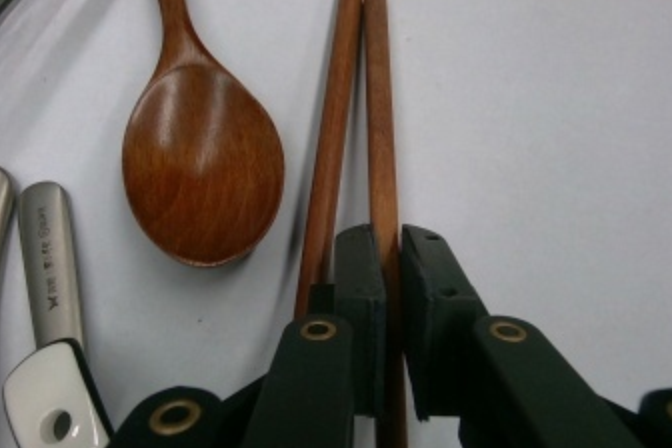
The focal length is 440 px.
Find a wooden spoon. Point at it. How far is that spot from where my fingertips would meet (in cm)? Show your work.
Where the fingertips would meet: pixel (384, 262), depth ≈ 11.4 cm
Wooden spoon: pixel (203, 157), depth ≈ 11.4 cm
Forward = object depth − fingertip depth = 11.4 − 11.4 = 0.0 cm
Right of the fingertips ≈ -4.8 cm
Down from the fingertips ≈ -2.8 cm
Distance = √(forward² + right² + down²) = √(0.0² + (-4.8)² + (-2.8)²) = 5.6 cm
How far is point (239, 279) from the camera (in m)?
0.12
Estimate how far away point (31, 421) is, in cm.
9.0
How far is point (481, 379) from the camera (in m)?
0.07
